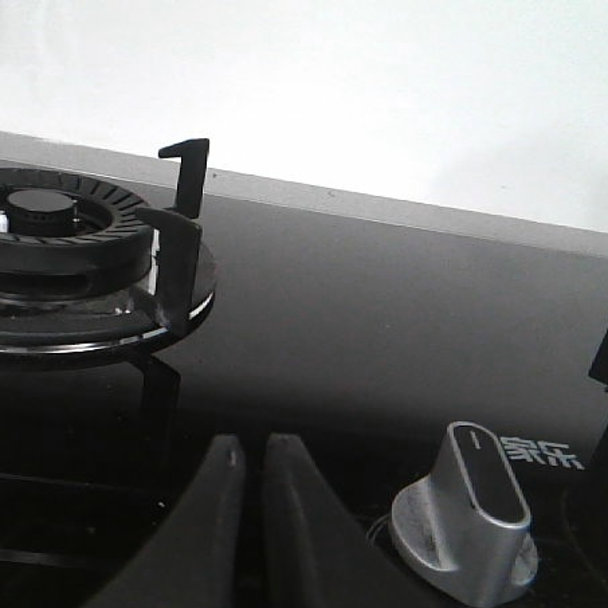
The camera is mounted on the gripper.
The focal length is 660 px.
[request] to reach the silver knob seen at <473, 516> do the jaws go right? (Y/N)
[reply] Y
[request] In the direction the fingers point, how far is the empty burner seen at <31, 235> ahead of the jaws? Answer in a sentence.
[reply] Moving straight along its axis, the tool tip reaches the level of the empty burner seen at <31, 235> after 20.0 centimeters.
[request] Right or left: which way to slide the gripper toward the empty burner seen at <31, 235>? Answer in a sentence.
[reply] To grasp the empty burner seen at <31, 235>, the jaws have to slide left.
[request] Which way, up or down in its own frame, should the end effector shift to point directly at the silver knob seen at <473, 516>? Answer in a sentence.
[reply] In the end effector's frame, pointing straight at the silver knob seen at <473, 516> requires the gripper to move down.
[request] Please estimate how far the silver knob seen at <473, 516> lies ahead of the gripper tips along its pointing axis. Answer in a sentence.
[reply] For the fingertips to be even with the silver knob seen at <473, 516>, the arm must advance 4.1 centimeters.
